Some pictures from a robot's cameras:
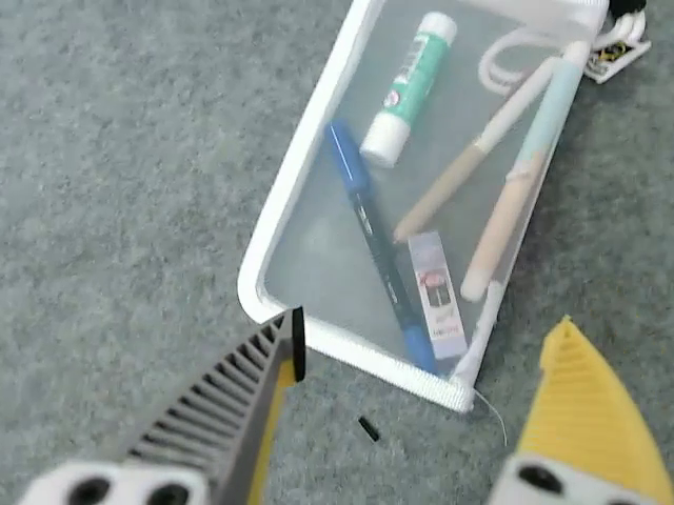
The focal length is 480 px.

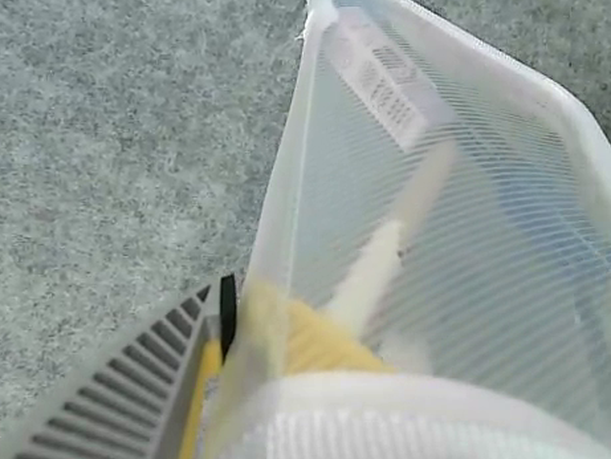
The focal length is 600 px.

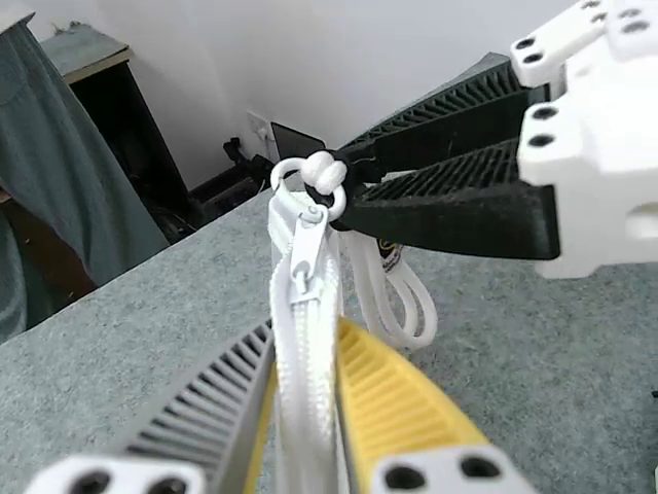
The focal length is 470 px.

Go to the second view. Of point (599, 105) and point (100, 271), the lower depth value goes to point (100, 271).
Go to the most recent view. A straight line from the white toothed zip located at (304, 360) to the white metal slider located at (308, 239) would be 3.8 centimeters long.
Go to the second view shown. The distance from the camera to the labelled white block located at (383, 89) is 17.3 centimeters.
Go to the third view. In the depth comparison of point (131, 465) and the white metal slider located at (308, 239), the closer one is point (131, 465).
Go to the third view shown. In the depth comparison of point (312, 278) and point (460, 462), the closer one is point (460, 462).
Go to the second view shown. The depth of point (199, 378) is 9.1 centimeters.
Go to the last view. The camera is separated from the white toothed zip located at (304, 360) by 11.5 centimeters.
